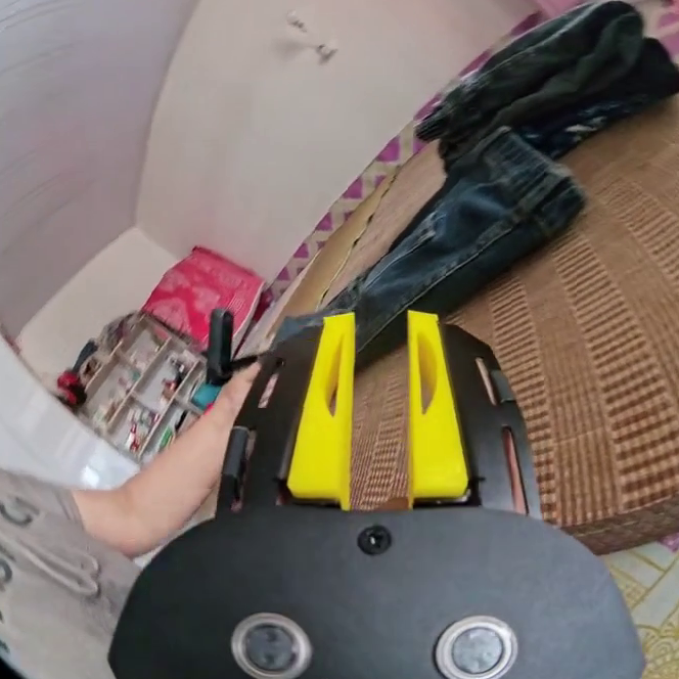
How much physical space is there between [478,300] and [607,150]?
9.36 inches

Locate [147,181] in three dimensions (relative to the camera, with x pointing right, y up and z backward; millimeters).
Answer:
(-2221, 1684, -2628)

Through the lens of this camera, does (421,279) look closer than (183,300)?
Yes

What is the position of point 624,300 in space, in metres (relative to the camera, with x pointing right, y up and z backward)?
(0.182, 0.023, -0.128)

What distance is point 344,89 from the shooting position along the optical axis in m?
1.465

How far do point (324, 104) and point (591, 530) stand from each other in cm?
225.6

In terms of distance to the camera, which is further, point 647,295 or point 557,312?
point 557,312

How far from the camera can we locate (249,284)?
9.968ft

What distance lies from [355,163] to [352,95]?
0.480 metres

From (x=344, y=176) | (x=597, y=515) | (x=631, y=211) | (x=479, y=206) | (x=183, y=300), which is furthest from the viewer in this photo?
(x=183, y=300)

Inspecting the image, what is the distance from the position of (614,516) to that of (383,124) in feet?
6.846

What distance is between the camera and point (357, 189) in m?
1.973

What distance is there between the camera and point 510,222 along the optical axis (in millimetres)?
222

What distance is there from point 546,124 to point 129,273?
392.2 cm

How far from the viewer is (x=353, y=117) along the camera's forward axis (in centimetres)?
159.3

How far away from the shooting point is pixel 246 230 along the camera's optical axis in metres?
2.671

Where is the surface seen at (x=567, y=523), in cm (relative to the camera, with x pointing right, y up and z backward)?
(10.9, -9.6, -10.1)

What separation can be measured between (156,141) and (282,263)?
1857 mm

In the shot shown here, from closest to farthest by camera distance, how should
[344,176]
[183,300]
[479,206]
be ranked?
[479,206], [344,176], [183,300]

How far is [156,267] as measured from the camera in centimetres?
317.4

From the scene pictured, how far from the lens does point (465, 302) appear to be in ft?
0.938

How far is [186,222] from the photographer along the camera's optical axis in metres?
2.850

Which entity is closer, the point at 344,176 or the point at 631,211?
the point at 631,211
